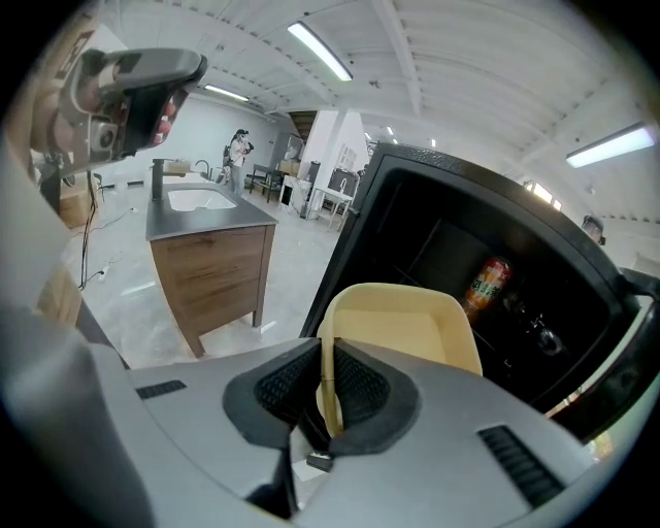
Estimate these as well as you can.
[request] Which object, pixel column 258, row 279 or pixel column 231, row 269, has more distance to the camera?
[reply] Pixel column 258, row 279
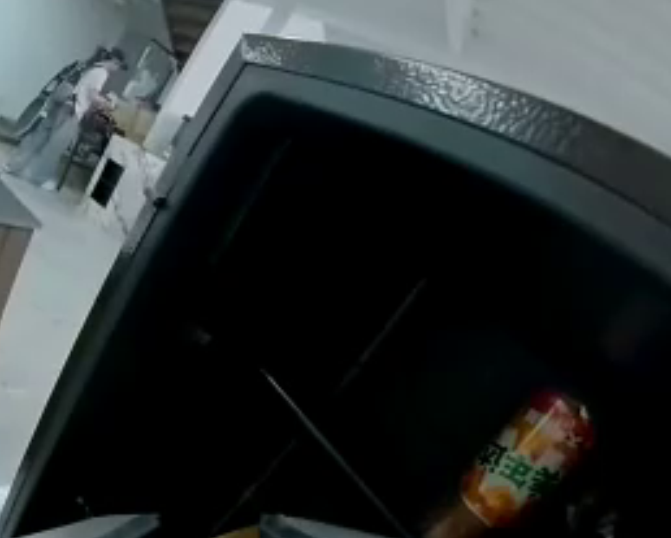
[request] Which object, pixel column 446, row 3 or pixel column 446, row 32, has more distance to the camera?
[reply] Pixel column 446, row 32
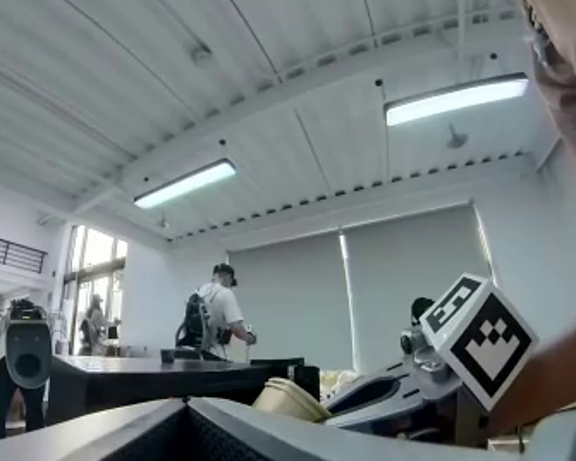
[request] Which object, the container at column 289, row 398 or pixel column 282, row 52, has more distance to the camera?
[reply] Pixel column 282, row 52
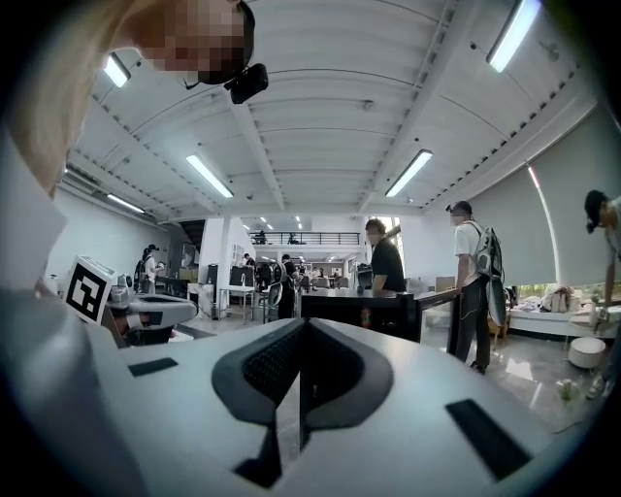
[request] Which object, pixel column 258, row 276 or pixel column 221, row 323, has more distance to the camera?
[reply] Pixel column 258, row 276
